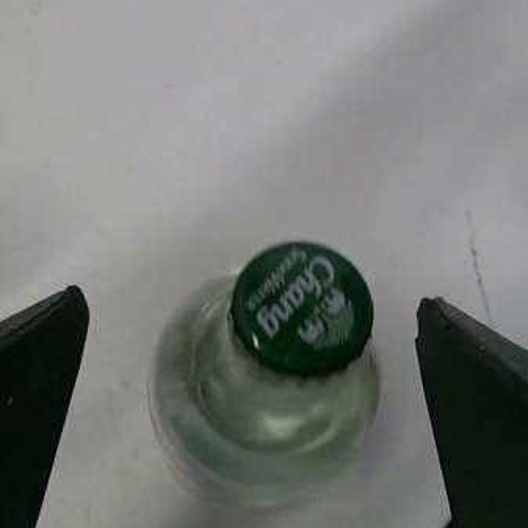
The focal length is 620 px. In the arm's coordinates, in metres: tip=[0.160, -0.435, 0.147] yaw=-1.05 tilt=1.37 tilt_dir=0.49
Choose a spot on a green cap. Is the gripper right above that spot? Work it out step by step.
Green cap: at (303, 311)
Going straight down, the gripper lands at: (249, 308)
Gap right in the image ≈ 0.006 m
Gap up in the image ≈ -0.014 m
Image right, in the arm's axes = (cos(yaw), sin(yaw)) = (cos(-1.05), sin(-1.05)) = (0.498, -0.867)
Image up, in the arm's axes = (-sin(yaw), cos(yaw)) = (0.867, 0.498)
Move = gap right × image right + gap up × image up = 0.006 × (0.498, -0.867) + (-0.014) × (0.867, 0.498) = (-0.009, -0.012) m
Goal = tip + move = (0.160, -0.435) + (-0.009, -0.012) = (0.151, -0.447) m
Length of the move = √((-0.009)² + (-0.012)²) = 0.015 m
Lined up (within 0.02 m)? 0.015 < 0.02, so yes
